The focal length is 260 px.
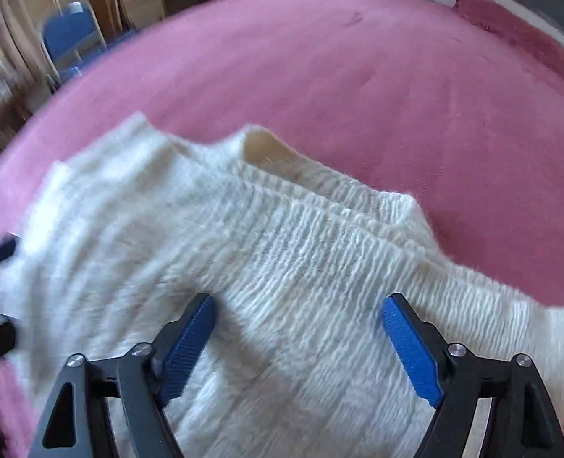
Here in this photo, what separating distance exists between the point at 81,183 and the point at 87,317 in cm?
9.3

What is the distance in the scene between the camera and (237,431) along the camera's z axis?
3.24 inches

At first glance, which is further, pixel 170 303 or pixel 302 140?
pixel 302 140

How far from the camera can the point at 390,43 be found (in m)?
0.258

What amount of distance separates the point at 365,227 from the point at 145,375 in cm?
11.1

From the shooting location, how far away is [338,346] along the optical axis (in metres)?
0.101

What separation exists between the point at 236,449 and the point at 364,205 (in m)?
0.132

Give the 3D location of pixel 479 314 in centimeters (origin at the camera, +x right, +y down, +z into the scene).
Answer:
(9.8, 4.3, 9.9)

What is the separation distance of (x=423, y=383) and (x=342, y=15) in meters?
0.512

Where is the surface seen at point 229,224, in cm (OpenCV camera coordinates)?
(-2.6, -0.2, 12.8)

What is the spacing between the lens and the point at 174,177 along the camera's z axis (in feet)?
0.461

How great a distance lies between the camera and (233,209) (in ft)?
0.429

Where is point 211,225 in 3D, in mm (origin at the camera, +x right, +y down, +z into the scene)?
(-35, -2, 128)

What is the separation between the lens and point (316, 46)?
245 millimetres

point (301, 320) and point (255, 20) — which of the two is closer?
point (301, 320)

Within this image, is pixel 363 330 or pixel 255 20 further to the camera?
pixel 255 20

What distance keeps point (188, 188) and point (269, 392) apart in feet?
0.360

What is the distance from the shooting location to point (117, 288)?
4.29 inches

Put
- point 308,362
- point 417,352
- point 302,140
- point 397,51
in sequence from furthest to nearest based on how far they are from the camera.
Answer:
point 397,51, point 302,140, point 308,362, point 417,352

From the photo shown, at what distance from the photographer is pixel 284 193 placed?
0.133m

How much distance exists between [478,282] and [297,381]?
104 mm

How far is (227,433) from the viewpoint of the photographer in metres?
0.081

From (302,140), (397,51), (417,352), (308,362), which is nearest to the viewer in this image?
(417,352)
